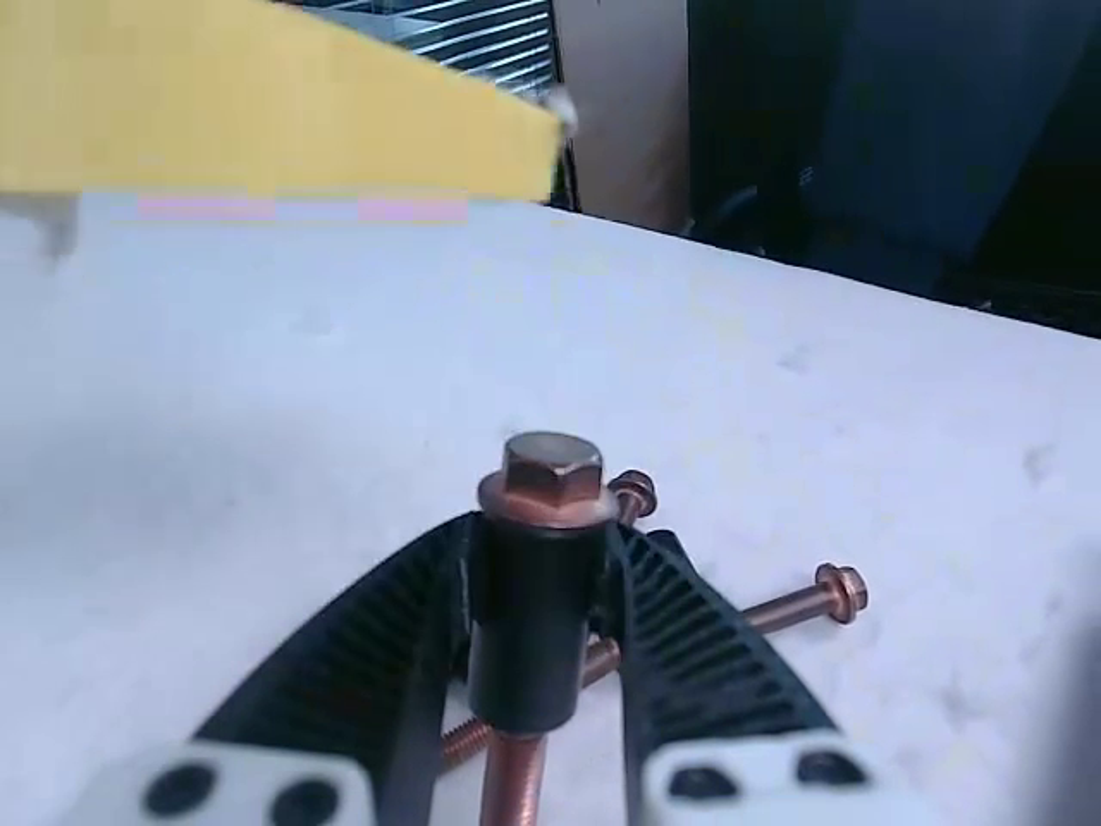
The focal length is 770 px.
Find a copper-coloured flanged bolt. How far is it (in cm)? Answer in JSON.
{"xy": [632, 489], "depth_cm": 29.5}
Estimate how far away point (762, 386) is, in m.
0.370
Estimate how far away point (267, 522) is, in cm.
30.3
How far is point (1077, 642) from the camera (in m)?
0.252
